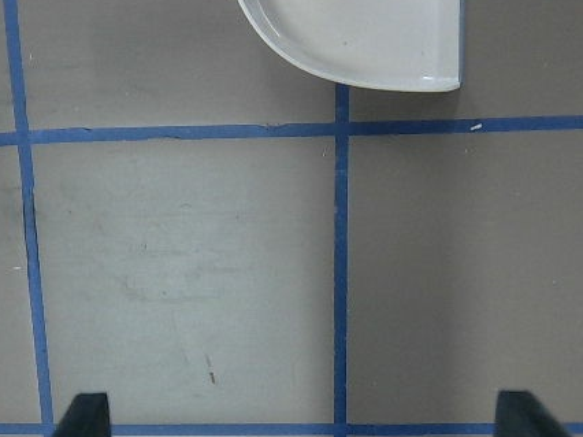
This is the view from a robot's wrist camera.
Give me the range from the camera to the surface at (x=290, y=122). Answer in cm. Tell me briefly.
The distance between the lens and the surface at (x=290, y=122) is 47.1 cm.
Give me the range from the camera to the surface at (x=338, y=119). Answer in cm. Tell me briefly.
The distance between the lens and the surface at (x=338, y=119) is 47.1 cm.
Give me the range from the camera to the surface at (x=218, y=317). Answer in cm. Tell me briefly.
The distance between the lens and the surface at (x=218, y=317) is 49.4 cm.
Give me the range from the camera to the surface at (x=125, y=2). Answer in cm. Tell me briefly.
The distance between the lens and the surface at (x=125, y=2) is 45.7 cm.
